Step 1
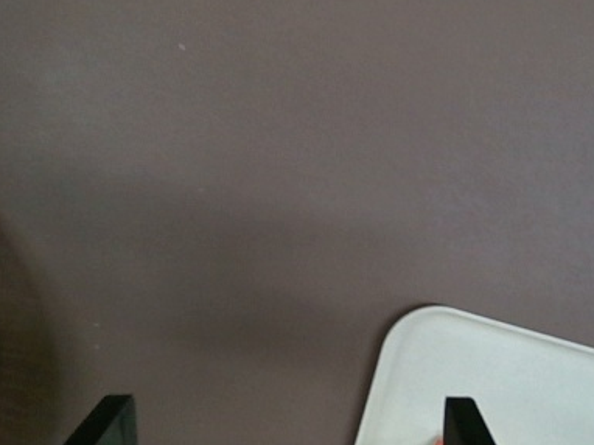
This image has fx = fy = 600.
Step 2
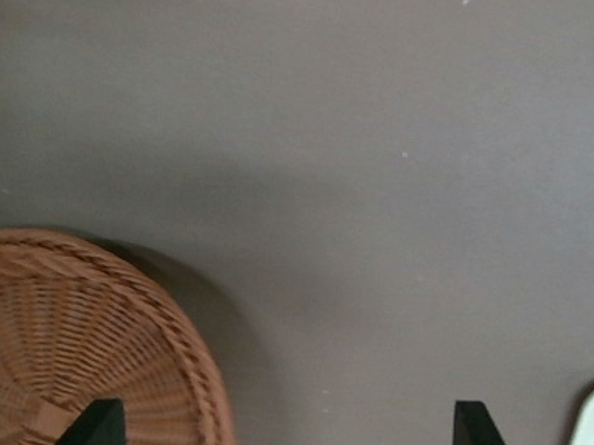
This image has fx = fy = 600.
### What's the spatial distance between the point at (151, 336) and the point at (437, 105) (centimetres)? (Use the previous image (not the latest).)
About 22.9 cm.

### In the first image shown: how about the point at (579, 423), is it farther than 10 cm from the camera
Yes.

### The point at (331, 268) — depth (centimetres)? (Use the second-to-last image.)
About 36.9 cm.

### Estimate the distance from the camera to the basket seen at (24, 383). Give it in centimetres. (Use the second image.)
About 46.5 cm.

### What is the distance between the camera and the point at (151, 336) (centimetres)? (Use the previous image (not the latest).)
About 38.9 cm.

